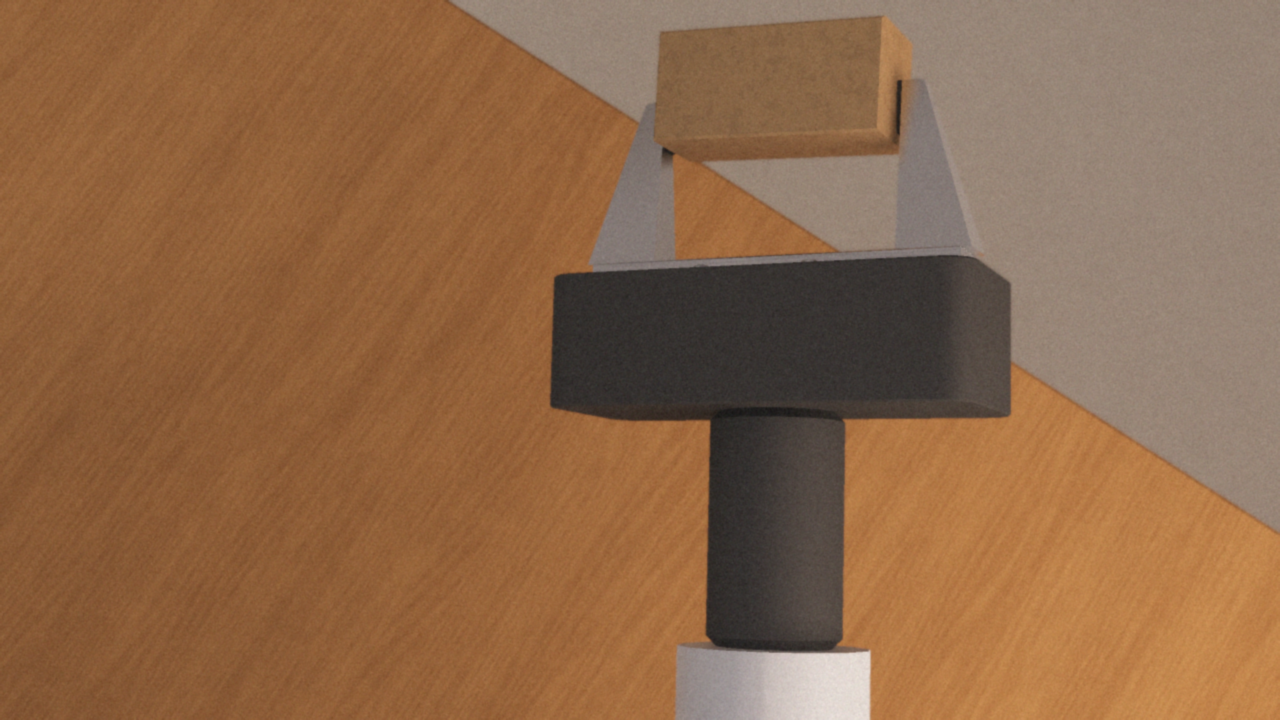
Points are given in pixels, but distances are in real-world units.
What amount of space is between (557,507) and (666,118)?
237mm

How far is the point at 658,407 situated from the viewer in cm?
50.9

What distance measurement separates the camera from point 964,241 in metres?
0.49

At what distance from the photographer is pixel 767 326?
19.20 inches

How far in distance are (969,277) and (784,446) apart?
0.07m

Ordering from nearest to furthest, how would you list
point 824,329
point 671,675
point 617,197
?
point 824,329
point 617,197
point 671,675

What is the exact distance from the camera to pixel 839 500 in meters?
0.50

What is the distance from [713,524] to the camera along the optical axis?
50.4 cm

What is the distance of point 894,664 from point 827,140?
11.20 inches

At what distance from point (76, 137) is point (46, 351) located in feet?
0.31

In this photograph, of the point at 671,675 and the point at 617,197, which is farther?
the point at 671,675

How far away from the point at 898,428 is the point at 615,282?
25.7cm

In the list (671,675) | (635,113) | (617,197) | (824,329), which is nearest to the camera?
(824,329)

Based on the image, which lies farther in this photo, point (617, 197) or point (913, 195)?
point (617, 197)

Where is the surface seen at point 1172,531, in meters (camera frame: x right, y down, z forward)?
(0.231, 0.074, 0.733)

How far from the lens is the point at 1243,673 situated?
72.4 centimetres

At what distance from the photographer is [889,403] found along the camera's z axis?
47.6 centimetres

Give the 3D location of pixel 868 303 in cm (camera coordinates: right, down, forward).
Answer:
(6.4, -1.6, 47.6)

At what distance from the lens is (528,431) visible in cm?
71.7

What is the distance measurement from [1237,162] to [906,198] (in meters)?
1.35

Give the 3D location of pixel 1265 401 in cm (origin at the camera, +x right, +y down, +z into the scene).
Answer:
(62.2, 4.1, 168.3)

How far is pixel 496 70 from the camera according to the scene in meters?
0.74
